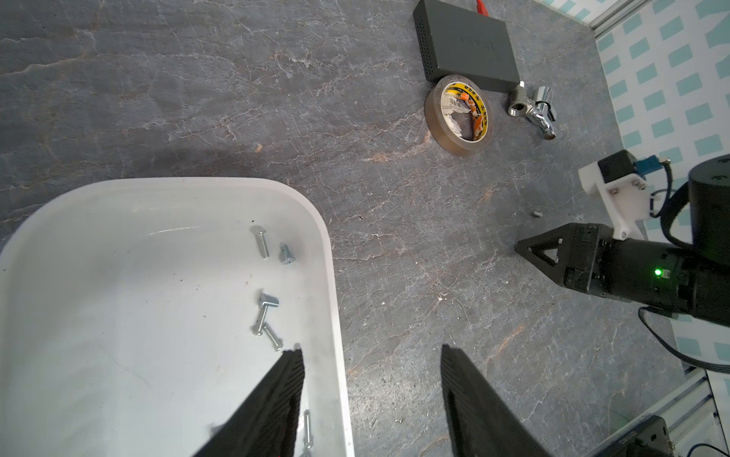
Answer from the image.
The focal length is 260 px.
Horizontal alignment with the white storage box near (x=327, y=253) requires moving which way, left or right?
Left.
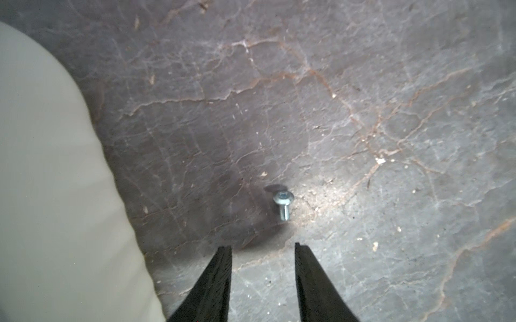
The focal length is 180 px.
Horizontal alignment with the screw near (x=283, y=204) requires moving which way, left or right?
Right.
